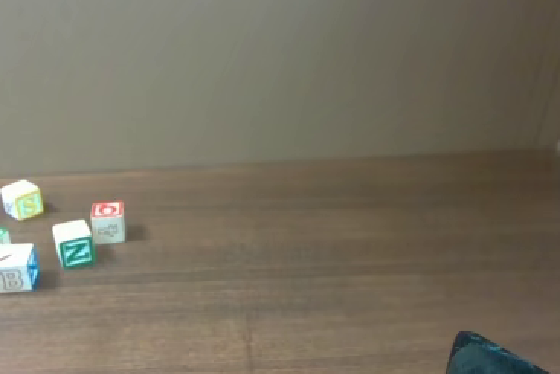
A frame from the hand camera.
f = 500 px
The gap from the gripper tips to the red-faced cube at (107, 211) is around 0.395 meters.
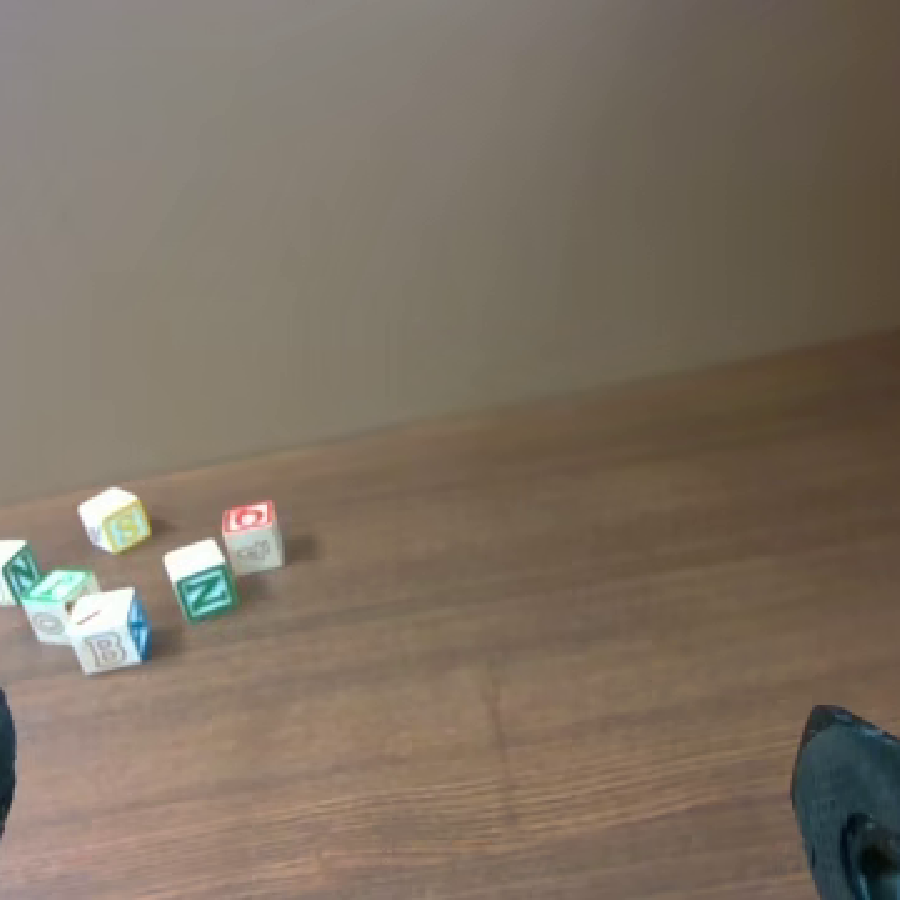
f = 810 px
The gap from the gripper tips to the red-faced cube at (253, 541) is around 0.391 meters.
